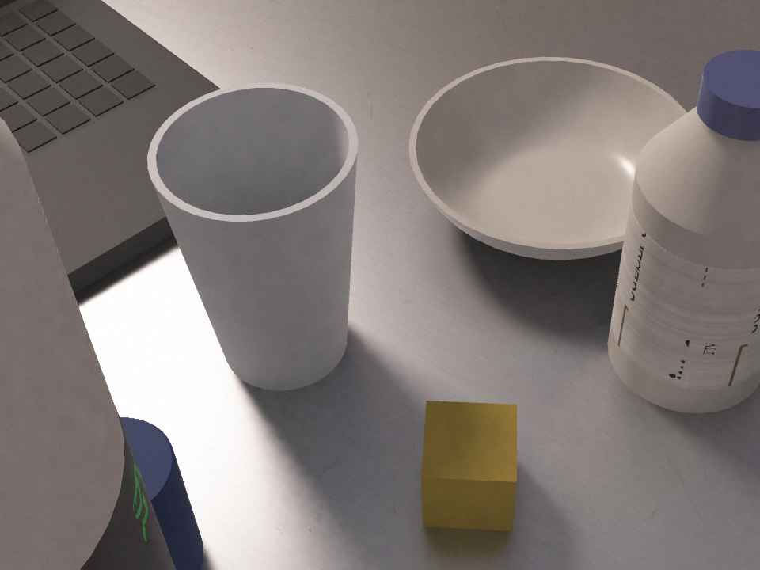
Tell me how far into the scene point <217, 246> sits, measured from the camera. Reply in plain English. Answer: Point <217, 246> sits about 14.9 inches away.
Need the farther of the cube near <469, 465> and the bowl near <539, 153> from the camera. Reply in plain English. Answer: The bowl is the farther one.
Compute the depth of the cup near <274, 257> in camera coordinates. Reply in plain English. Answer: Maybe 15.0 inches.
